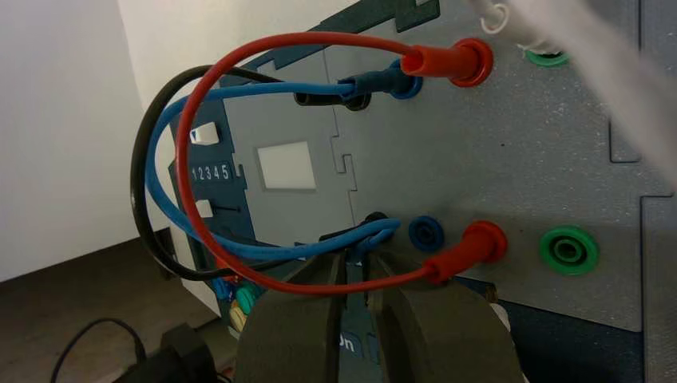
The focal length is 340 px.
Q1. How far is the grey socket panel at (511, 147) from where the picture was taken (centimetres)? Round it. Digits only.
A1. 10

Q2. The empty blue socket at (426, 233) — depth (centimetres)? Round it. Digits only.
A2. 13

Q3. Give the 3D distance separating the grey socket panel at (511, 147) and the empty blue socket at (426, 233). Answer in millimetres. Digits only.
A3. 43

